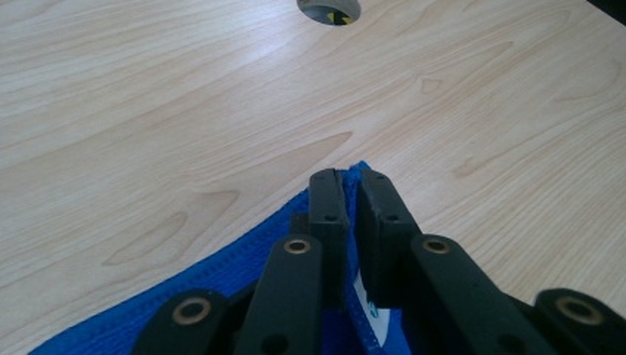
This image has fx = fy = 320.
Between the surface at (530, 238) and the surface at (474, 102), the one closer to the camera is the surface at (530, 238).
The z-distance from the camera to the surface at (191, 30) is 20.4cm.
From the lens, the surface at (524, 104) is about 22.0cm away.
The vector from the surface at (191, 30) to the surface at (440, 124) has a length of 16.8cm.
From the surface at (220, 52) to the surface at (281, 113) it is 5.9cm.
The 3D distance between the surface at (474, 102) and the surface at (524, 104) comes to 4.0cm.
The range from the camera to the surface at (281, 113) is 18.2cm.
